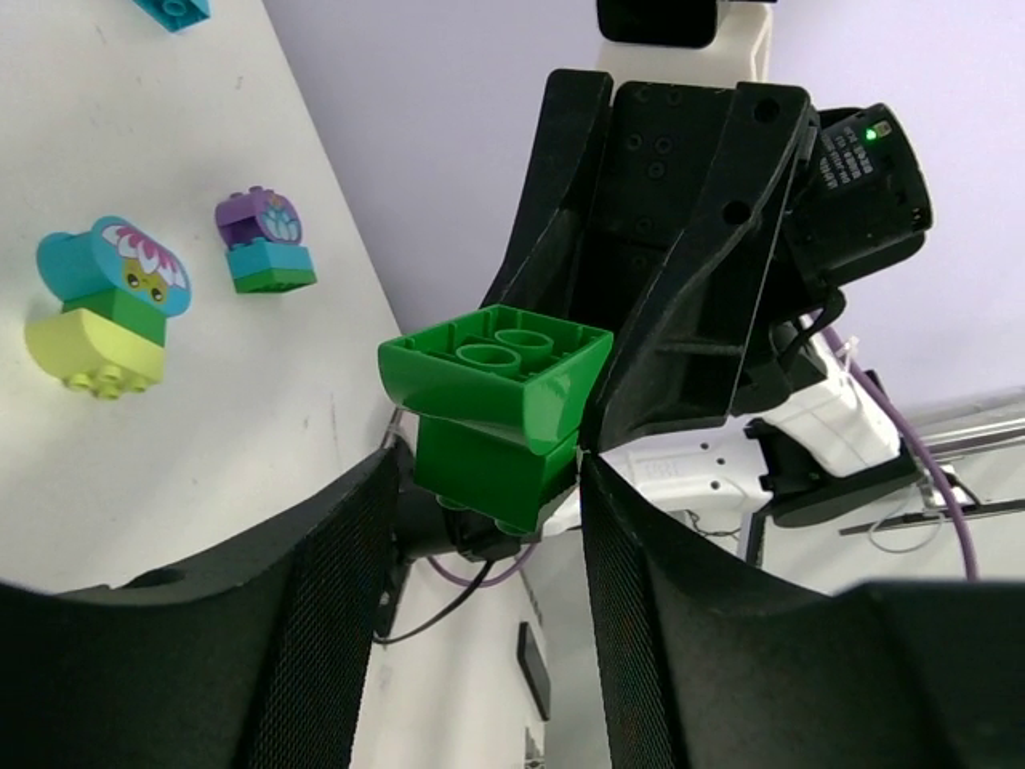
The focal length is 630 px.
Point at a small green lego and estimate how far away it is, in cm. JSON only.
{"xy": [497, 380], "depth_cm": 11.2}
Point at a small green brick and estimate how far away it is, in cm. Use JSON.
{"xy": [116, 305], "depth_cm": 28.9}
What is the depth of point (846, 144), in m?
0.25
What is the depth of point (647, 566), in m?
0.08
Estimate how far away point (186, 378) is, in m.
0.37
